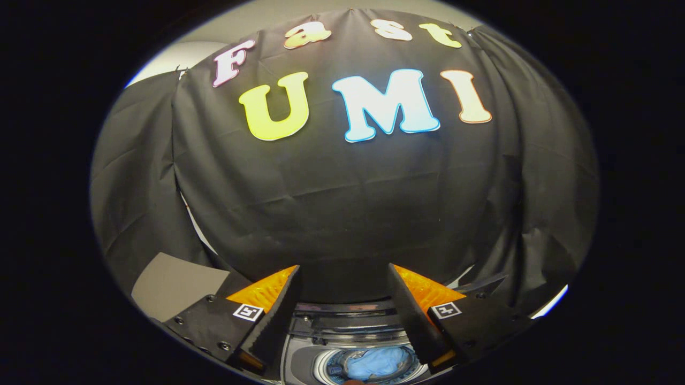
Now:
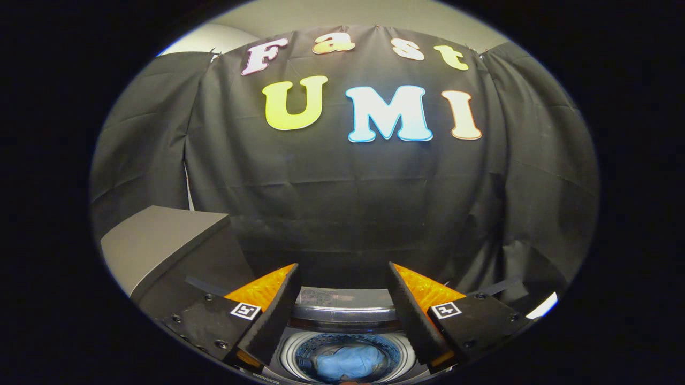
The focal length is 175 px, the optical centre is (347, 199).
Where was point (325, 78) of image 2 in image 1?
[305, 74]
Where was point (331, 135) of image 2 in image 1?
[325, 138]
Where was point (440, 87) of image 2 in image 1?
[437, 68]
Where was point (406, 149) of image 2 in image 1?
[413, 143]
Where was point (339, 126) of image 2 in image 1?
[332, 127]
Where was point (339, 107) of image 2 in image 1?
[328, 104]
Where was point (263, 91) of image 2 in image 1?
[240, 100]
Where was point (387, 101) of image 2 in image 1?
[382, 90]
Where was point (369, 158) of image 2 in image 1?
[372, 158]
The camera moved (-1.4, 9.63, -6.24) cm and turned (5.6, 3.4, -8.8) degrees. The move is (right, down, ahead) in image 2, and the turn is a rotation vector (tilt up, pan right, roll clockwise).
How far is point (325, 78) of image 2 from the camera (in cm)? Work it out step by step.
Match in image 1: (305, 74)
Lens distortion: too large to triangulate
Depth by eye ≈ 60.8 cm
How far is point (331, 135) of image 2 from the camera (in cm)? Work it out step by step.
Match in image 1: (325, 138)
Lens distortion: too large to triangulate
Depth by eye ≈ 68.7 cm
